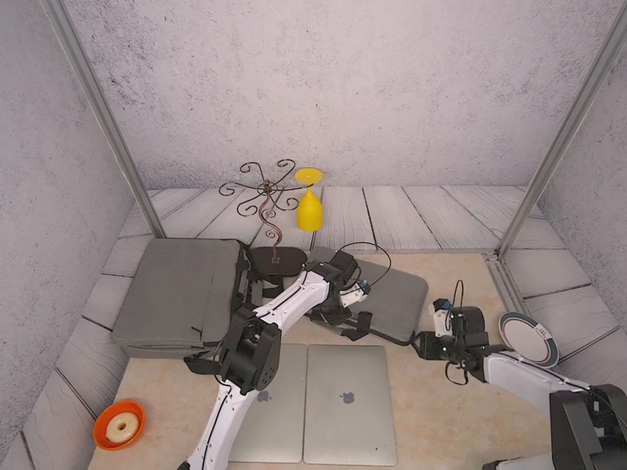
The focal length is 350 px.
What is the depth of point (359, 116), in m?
0.92
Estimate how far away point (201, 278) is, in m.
1.06
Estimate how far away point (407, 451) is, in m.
0.82
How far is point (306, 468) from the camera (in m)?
0.80
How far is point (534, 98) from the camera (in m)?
0.89
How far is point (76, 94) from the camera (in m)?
0.81
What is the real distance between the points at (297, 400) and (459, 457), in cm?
39.8
